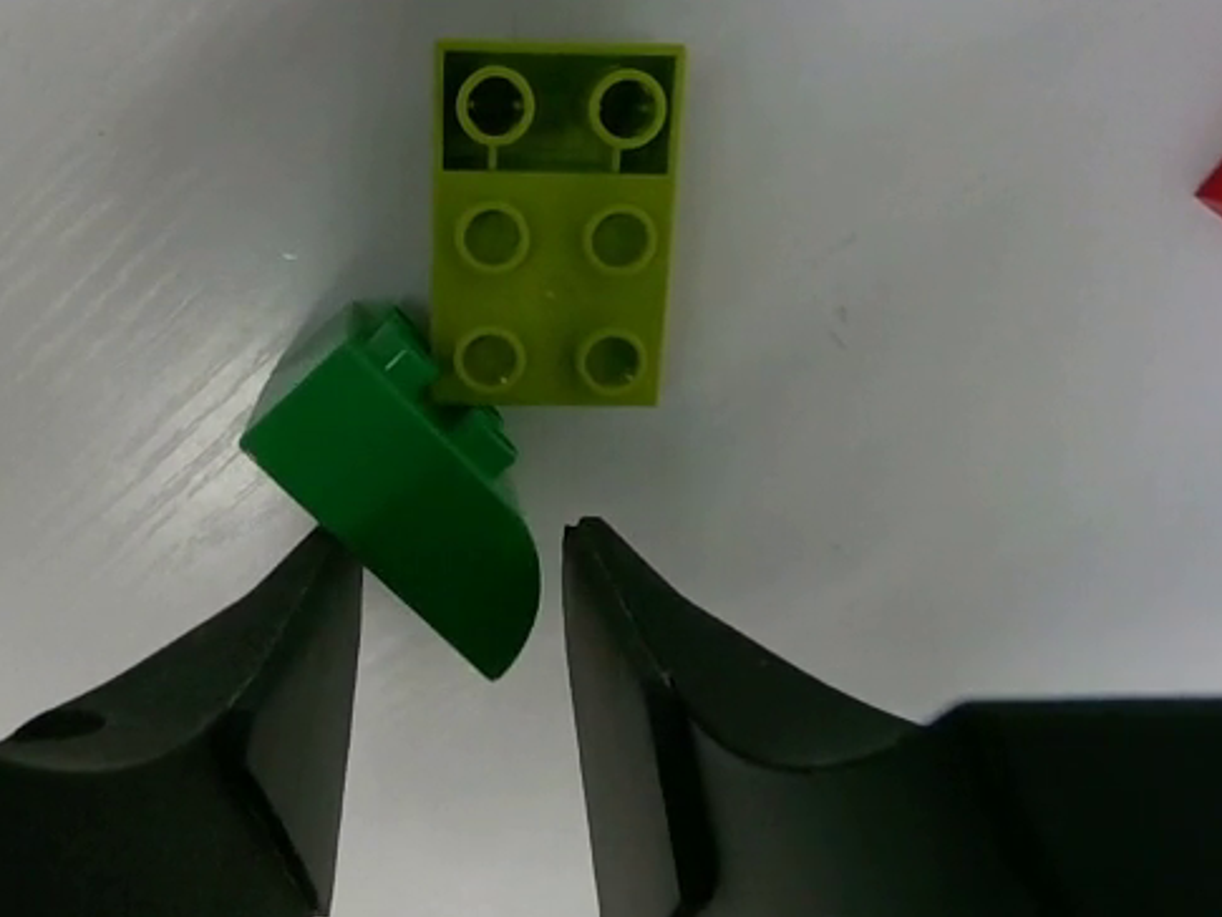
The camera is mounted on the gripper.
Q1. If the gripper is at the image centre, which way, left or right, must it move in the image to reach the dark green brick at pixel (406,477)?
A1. Left.

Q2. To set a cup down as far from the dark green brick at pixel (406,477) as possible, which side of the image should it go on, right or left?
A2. Right.

